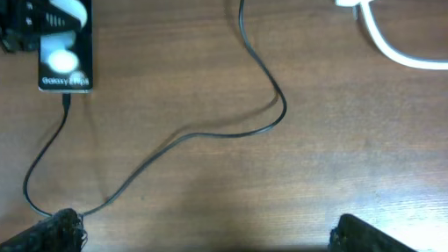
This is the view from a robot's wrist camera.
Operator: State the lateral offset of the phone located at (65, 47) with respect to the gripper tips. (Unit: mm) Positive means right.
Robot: -211
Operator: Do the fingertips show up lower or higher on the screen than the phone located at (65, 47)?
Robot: lower
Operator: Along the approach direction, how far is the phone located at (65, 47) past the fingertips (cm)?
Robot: 34.2
